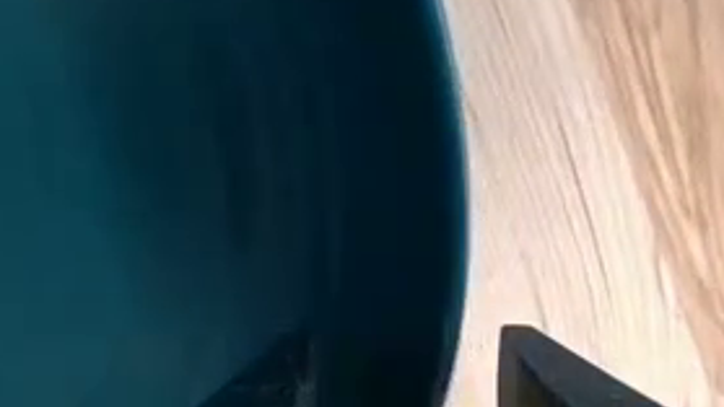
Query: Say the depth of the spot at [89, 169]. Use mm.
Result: 118 millimeters.
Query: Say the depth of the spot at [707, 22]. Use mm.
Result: 122 millimeters.
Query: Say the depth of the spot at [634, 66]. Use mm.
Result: 123 millimeters.
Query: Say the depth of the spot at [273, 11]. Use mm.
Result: 113 millimeters.
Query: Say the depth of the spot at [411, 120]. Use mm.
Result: 115 millimeters.
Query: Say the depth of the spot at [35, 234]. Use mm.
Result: 120 millimeters.
